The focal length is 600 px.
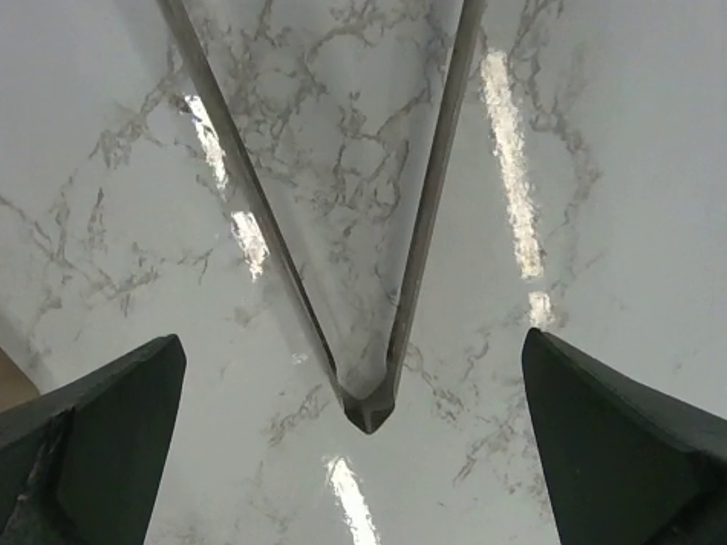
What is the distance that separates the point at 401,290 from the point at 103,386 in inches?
6.30

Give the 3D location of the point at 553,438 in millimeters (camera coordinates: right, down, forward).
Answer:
(41, 36, 129)

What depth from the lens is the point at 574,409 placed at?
116 mm

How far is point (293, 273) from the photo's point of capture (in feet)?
0.80

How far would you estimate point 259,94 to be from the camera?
0.22 metres

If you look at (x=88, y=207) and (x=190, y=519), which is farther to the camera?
(x=190, y=519)

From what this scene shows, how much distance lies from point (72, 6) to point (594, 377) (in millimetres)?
204

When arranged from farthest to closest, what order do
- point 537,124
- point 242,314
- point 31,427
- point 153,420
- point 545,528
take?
1. point 545,528
2. point 242,314
3. point 537,124
4. point 153,420
5. point 31,427

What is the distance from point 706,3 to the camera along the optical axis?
0.712 ft

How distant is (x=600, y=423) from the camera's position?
0.10 metres

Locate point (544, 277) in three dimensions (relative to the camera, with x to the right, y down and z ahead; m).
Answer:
(0.076, 0.002, 0.254)

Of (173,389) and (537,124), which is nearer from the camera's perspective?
(173,389)

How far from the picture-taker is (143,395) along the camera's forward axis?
0.12 meters

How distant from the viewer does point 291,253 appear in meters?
0.24

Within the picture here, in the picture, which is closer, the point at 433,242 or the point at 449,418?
the point at 433,242

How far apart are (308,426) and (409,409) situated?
0.154 ft

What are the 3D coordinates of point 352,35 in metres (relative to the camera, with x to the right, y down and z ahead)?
(-0.004, -0.084, 0.214)

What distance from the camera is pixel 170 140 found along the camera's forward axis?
0.22 meters

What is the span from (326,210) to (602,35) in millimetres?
121

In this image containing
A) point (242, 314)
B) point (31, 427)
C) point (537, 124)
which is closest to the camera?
point (31, 427)

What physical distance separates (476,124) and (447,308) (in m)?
0.08

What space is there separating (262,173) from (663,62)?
0.513 feet

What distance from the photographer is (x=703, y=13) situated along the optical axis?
0.22 m
